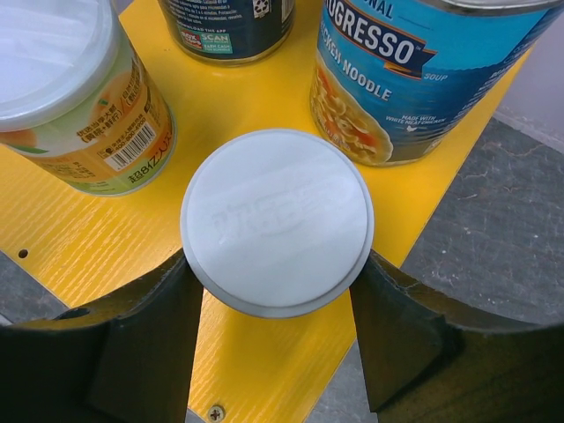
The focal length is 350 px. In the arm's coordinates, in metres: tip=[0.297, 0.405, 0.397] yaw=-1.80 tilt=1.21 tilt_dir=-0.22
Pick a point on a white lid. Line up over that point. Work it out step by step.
White lid: pixel (277, 216)
Spot straight below the gripper: (277, 251)
Error right in the image: about 0.000 m
Error up in the image: about 0.003 m
Image right, in the arm's axes = (cos(yaw), sin(yaw)) = (cos(-1.80), sin(-1.80)) = (-0.227, -0.974)
Image up, in the arm's axes = (-sin(yaw), cos(yaw)) = (0.974, -0.227)
Move = error right * image right + error up * image up = 0.000 * (-0.227, -0.974) + 0.003 * (0.974, -0.227) = (0.003, -0.001) m
Target = tip + move = (0.297, 0.405) + (0.003, -0.001) = (0.300, 0.404) m
Distance to move = sqrt(0.003^2 + (-0.001)^2) = 0.003 m
Lined up before moving (within 0.02 m)? 0.003 < 0.02, so yes
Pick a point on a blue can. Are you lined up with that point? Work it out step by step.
Blue can: pixel (220, 31)
Spot straight below the gripper: (277, 251)
Error right in the image: about -0.032 m
Error up in the image: about 0.123 m
Image right, in the arm's axes = (cos(yaw), sin(yaw)) = (cos(-1.80), sin(-1.80)) = (-0.227, -0.974)
Image up, in the arm's axes = (-sin(yaw), cos(yaw)) = (0.974, -0.227)
Move = error right * image right + error up * image up = -0.032 * (-0.227, -0.974) + 0.123 * (0.974, -0.227) = (0.127, 0.003) m
Target = tip + move = (0.297, 0.405) + (0.127, 0.003) = (0.424, 0.408) m
Distance to move = sqrt(0.127^2 + 0.003^2) = 0.127 m
Lined up (within 0.02 m)? 0.127 >= 0.02, so no
